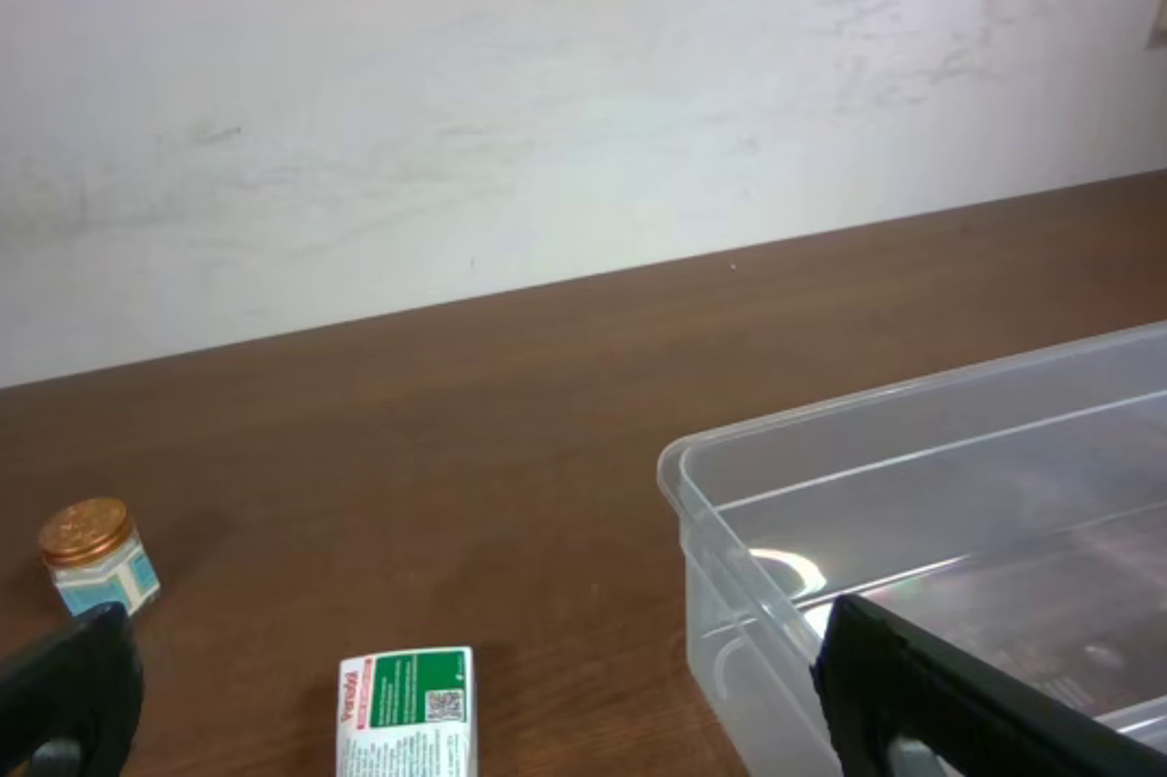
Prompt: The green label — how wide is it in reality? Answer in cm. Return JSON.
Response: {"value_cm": 3.3}

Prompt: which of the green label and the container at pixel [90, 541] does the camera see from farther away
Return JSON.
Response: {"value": "container"}

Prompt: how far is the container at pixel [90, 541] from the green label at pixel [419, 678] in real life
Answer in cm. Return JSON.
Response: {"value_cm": 16.8}

